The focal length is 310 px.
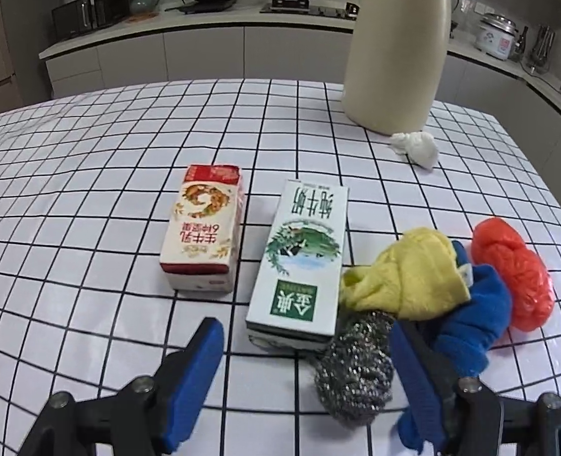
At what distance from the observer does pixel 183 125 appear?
386mm

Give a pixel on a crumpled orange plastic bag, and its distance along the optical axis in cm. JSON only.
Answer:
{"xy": [514, 270], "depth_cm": 18.7}

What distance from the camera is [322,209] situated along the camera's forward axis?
9.13 inches

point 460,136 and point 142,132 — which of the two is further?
point 460,136

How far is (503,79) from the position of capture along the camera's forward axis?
1336 mm

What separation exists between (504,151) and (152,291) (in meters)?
0.53

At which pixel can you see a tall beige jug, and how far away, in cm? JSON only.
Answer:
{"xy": [395, 41], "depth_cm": 29.5}

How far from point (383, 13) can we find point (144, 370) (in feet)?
1.38

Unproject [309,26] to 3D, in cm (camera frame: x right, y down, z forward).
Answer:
(12.7, -102.2, 131.1)

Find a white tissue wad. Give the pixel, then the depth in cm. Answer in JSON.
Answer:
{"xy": [415, 147], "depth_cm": 33.2}

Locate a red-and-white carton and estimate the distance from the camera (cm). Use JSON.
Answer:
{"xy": [204, 232], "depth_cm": 22.2}

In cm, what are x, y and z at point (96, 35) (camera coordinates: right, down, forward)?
(-108.9, -112.4, 129.6)

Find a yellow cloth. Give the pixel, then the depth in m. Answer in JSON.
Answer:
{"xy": [406, 276], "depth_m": 0.178}

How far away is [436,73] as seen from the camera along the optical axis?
1.066ft

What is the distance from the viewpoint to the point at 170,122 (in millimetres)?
392

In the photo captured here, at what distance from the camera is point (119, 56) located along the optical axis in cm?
138.0

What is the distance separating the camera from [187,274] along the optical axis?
20.8cm

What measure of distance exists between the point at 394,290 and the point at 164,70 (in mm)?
1738

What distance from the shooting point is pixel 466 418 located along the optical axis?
5.6 cm

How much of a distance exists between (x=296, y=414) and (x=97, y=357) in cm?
14.9

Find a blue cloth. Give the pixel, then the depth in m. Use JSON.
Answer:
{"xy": [473, 323], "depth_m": 0.162}

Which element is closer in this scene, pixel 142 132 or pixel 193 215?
pixel 193 215

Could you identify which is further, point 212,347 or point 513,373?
point 513,373
